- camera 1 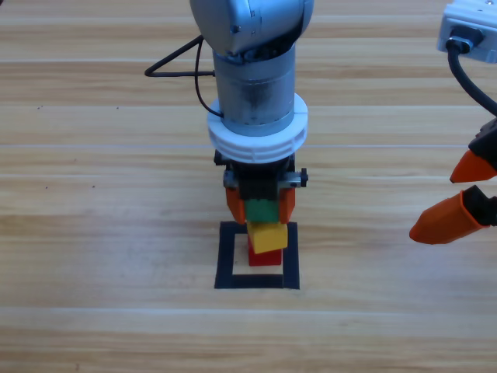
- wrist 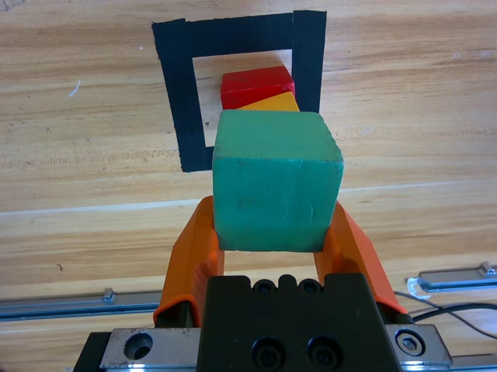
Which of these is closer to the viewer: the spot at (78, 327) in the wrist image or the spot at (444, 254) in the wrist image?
The spot at (444, 254) in the wrist image is closer.
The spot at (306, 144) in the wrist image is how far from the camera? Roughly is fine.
The camera is 11 centimetres from the spot at (306, 144) in the wrist image.
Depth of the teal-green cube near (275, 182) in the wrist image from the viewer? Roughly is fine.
Close to 10 centimetres.
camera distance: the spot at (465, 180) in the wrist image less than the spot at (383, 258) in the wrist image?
yep
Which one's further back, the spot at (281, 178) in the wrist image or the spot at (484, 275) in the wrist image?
The spot at (484, 275) in the wrist image.
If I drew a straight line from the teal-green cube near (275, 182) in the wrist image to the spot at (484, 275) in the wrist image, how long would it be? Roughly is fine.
About 33 centimetres.
